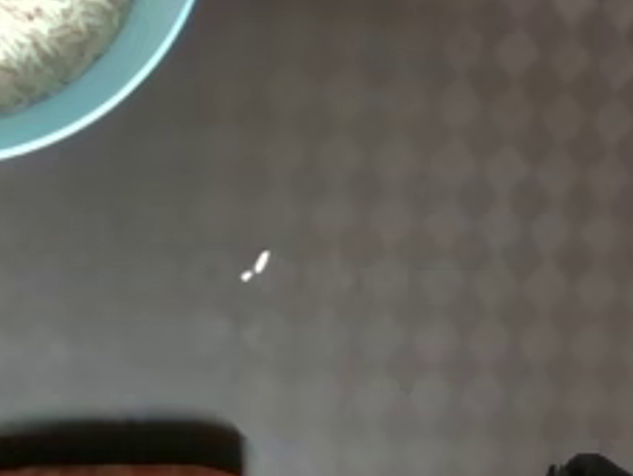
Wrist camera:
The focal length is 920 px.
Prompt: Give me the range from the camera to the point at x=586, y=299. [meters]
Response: 0.297 m.

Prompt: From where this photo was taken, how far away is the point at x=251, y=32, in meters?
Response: 0.254 m.

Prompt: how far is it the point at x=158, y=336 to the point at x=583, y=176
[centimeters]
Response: 14.0 cm.

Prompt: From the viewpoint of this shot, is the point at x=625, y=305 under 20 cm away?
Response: Nope.

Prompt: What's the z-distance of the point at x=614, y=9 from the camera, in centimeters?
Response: 28.8 cm.

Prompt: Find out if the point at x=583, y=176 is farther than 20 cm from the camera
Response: Yep.

